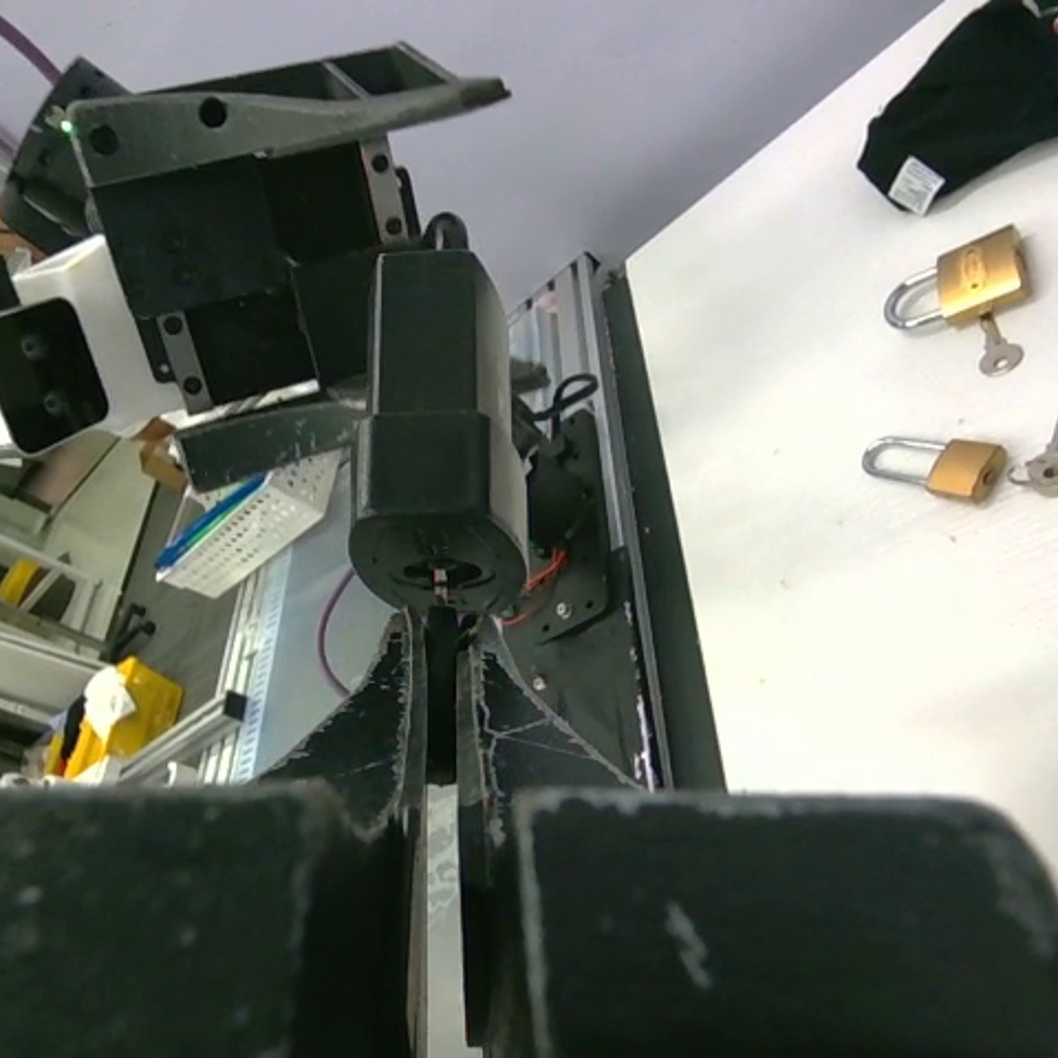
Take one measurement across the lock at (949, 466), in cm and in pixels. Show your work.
True span ~ 7.4 cm
Edges: (865, 453), (1000, 475)
Apparent span = sqrt((1000 - 865)**2 + (475 - 453)**2) = 137 px
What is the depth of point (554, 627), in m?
0.602
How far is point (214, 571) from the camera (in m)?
1.086
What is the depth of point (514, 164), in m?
0.763
